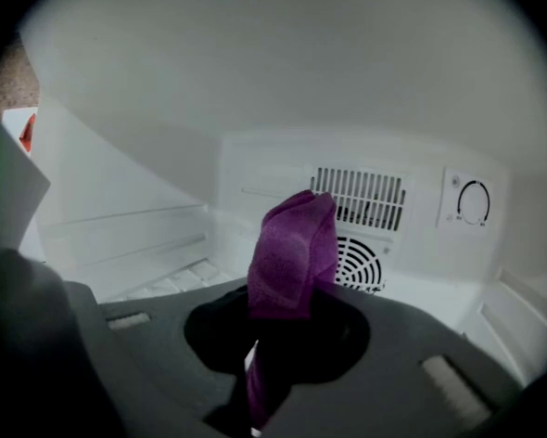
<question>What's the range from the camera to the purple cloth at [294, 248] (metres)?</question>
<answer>0.088 m from the camera.</answer>
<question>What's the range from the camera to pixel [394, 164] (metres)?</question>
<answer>0.079 m from the camera.</answer>
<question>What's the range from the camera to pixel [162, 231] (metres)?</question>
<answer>0.139 m from the camera.</answer>
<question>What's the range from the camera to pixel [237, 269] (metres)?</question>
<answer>0.187 m from the camera.</answer>
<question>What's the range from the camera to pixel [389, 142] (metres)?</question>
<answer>0.074 m from the camera.</answer>
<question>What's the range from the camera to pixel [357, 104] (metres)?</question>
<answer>0.063 m from the camera.</answer>
